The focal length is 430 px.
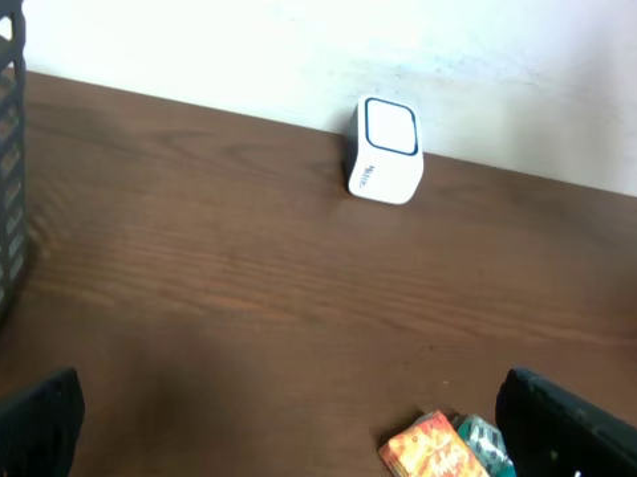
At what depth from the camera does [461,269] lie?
52.3 centimetres

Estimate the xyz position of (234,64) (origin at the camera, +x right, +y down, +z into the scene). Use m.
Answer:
(-0.114, -0.234, 0.571)

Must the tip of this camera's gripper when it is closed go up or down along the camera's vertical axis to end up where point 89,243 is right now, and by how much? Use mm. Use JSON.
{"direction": "up", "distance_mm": 30}

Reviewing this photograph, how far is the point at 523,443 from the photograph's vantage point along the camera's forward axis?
3.48 inches

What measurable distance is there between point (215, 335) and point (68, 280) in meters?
0.13

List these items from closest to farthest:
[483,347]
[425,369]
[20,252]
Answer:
[20,252], [425,369], [483,347]

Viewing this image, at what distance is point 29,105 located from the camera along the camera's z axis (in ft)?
1.58

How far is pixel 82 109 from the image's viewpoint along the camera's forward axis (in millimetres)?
509

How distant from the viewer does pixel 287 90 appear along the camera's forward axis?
0.61m

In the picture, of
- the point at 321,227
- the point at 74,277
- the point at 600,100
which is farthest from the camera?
the point at 600,100

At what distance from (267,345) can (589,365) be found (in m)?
0.35

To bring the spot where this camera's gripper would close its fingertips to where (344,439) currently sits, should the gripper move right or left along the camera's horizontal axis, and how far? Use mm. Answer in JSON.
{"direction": "right", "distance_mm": 27}

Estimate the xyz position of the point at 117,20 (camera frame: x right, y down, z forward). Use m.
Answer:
(-0.249, -0.270, 0.513)

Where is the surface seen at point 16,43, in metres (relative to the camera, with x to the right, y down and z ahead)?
(-0.147, -0.095, 0.197)

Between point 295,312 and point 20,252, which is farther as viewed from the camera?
point 295,312

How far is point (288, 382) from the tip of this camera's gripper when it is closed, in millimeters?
263

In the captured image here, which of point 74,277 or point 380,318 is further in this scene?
point 380,318

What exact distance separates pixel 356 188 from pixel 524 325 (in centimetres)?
24.7

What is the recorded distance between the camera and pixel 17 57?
0.20 meters

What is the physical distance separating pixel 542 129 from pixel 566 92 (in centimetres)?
6.3

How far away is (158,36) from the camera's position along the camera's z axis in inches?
20.98

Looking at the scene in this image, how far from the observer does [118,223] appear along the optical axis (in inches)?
15.81

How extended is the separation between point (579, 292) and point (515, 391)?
55.9 centimetres

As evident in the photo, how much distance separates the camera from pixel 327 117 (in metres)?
0.65

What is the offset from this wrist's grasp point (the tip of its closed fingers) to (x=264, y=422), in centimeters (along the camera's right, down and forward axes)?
(-3.2, 10.2, 22.0)

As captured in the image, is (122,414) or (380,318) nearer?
(122,414)

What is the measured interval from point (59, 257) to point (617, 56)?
77.1cm
